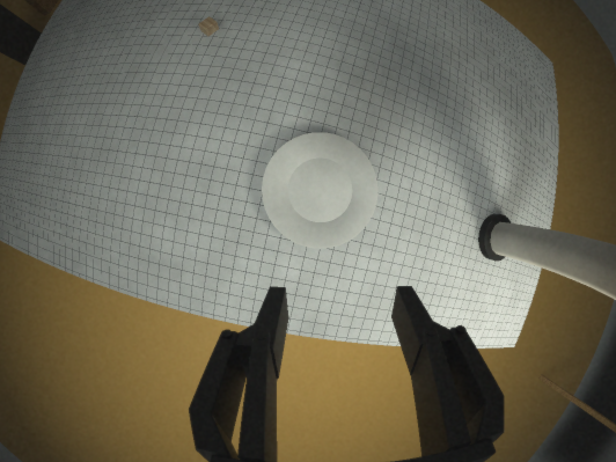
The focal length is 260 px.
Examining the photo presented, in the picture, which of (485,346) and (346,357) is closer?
(485,346)

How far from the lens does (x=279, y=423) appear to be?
1124 mm

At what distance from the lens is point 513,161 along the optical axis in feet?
1.299

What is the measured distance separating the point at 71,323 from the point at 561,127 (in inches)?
139.91

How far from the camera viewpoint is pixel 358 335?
389mm

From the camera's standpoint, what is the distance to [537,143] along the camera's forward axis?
402mm

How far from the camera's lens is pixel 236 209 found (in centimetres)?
35.0

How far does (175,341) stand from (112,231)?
919 millimetres

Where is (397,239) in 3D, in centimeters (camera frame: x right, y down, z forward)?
(13.9, 1.2, 38.0)

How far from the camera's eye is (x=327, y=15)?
33.3 centimetres

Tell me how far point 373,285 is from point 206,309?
10.26 inches

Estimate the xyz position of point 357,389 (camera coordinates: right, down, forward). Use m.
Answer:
(0.249, 0.832, 1.151)

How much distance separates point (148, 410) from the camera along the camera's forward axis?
1034 millimetres

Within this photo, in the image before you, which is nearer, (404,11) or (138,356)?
(404,11)

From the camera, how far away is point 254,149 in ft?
1.133

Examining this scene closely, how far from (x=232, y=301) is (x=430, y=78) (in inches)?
19.54
